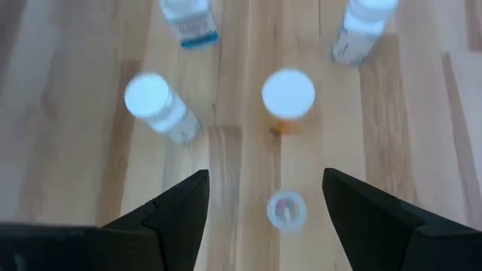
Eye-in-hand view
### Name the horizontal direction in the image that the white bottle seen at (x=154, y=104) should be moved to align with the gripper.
right

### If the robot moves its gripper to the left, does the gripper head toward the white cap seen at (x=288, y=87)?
nope

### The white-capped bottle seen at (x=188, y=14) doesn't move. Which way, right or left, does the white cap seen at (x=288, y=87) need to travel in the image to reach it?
left

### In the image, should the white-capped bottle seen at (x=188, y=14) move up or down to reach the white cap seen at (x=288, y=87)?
down

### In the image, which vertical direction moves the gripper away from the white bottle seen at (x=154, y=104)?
down

